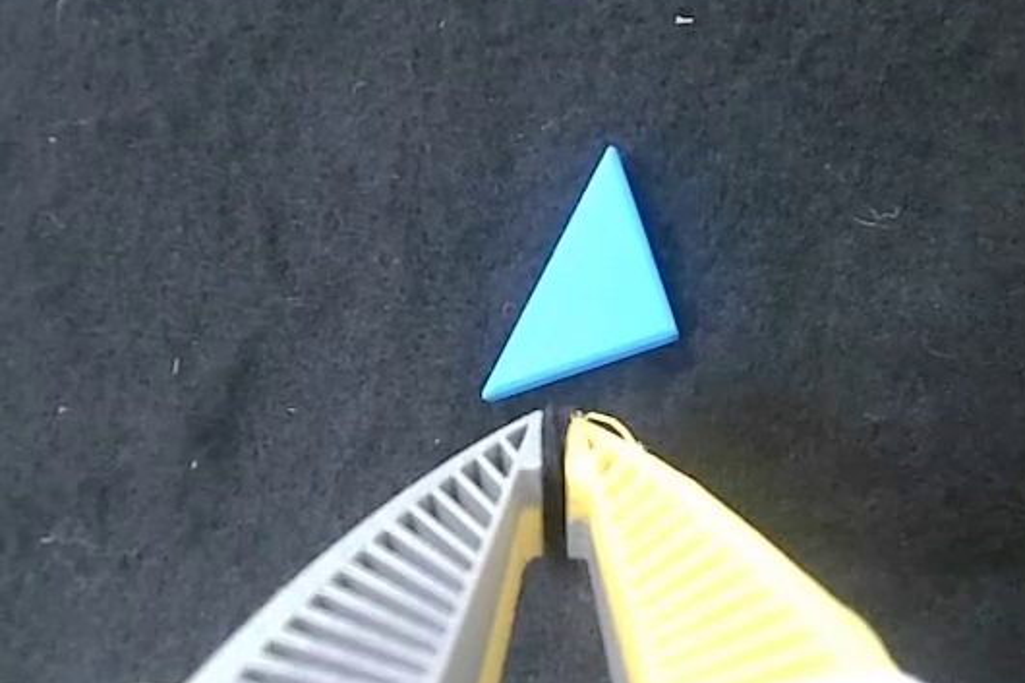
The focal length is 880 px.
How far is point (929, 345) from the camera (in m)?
0.14
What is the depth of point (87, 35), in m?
0.18
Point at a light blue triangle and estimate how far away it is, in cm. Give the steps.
Pixel: (590, 289)
Edges: (543, 270), (678, 339)
Size in pixels = √((678 − 543)² + (339 − 270)²) = 152 px
Actual size ≈ 2.4 cm
Distance = focal length × actual size / size in pixels = 880 × 2.4 / 152 = 13.9 cm
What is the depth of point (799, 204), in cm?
14.6
